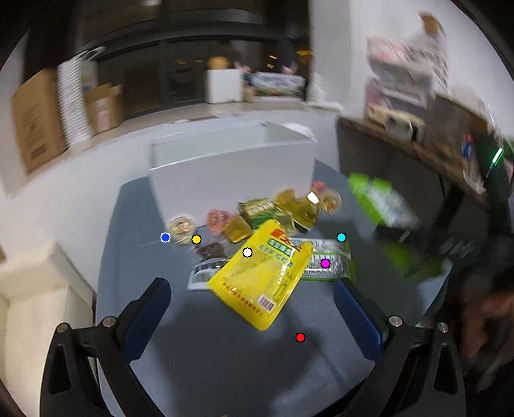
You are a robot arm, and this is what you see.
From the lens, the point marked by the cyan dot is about 12.1 inches away.
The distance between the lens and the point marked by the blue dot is 12.0 inches.
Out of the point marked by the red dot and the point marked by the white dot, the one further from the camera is the point marked by the white dot.
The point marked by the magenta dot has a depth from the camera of 9.3 inches.
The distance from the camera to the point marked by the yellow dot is 12.0 inches.
